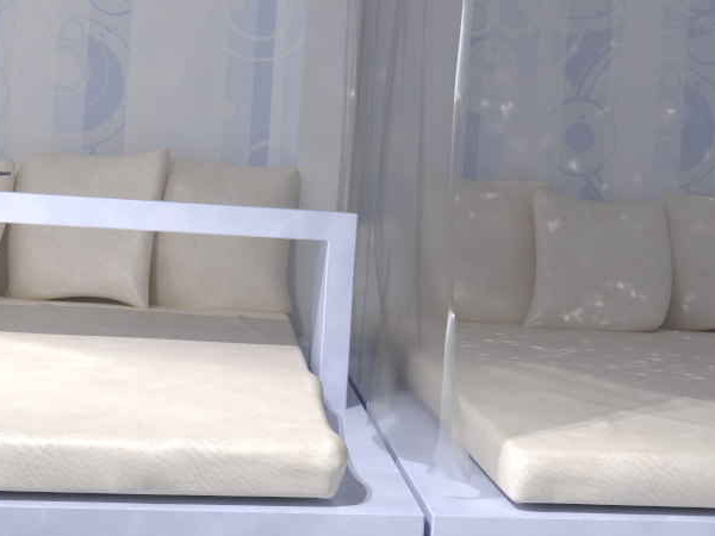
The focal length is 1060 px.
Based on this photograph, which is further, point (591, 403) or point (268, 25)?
point (268, 25)

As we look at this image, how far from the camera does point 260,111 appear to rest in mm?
3784

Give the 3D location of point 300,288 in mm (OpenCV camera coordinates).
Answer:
(-194, 71, 3640)

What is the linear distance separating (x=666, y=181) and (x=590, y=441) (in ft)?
7.88

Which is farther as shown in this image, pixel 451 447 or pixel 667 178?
pixel 667 178

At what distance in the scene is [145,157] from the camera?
343cm

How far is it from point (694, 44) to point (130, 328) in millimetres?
2399

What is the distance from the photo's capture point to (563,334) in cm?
334

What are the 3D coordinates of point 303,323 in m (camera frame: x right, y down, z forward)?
(-0.19, 0.19, 3.65)

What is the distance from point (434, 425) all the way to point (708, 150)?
8.25 feet

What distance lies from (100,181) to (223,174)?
1.30 feet

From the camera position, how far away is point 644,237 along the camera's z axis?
3596 mm

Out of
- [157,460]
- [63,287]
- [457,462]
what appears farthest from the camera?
[63,287]

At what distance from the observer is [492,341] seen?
3.00 m

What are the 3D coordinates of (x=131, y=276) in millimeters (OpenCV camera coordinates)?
(-703, 27, 3317)

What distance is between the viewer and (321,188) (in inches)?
143

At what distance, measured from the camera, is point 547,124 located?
12.8ft

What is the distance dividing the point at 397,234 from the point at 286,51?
1800mm

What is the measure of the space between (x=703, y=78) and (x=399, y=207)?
2.25 meters

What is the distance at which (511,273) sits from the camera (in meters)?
3.60

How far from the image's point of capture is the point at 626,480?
169cm

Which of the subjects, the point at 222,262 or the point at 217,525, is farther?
the point at 222,262

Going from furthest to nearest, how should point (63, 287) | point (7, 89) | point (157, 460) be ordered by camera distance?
point (7, 89) → point (63, 287) → point (157, 460)
